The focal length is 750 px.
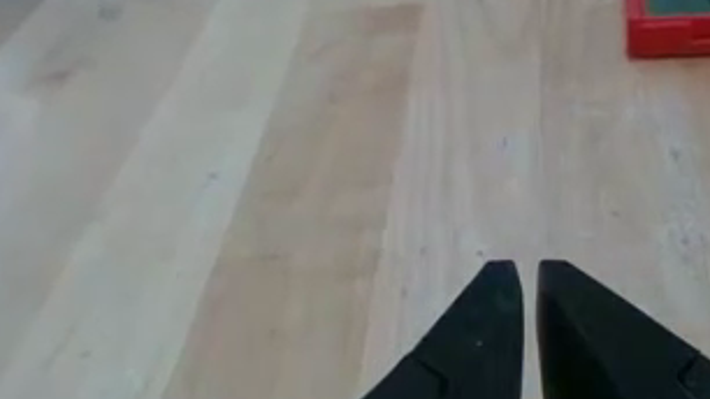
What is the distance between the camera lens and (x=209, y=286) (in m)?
0.213

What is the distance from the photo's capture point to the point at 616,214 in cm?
19.8

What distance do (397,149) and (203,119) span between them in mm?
77

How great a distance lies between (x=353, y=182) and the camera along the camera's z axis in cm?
23.1

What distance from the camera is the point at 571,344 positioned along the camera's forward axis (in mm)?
82

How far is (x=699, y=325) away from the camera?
16.8 cm

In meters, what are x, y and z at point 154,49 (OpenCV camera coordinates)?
(-0.081, -0.062, 0.317)

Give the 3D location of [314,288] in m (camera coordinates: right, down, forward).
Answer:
(-0.010, 0.023, 0.204)

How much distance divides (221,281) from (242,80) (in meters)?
0.100

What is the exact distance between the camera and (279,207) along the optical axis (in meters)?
0.230

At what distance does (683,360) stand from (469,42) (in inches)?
8.54

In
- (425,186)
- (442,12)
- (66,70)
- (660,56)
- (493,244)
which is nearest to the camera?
(493,244)

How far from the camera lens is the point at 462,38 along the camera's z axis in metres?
0.278

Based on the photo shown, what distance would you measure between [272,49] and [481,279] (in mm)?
218

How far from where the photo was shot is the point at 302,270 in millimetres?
210

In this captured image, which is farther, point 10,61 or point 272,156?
point 10,61

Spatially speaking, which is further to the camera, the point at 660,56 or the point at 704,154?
the point at 660,56

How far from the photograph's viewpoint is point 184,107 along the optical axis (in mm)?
281

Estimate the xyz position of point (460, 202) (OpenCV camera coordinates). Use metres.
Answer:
(0.031, 0.001, 0.215)

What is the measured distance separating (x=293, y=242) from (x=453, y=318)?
13.6 centimetres

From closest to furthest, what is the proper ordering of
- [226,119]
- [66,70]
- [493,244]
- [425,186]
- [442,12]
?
[493,244] → [425,186] → [226,119] → [442,12] → [66,70]

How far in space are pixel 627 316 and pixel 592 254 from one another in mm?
113

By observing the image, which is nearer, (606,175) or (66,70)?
(606,175)
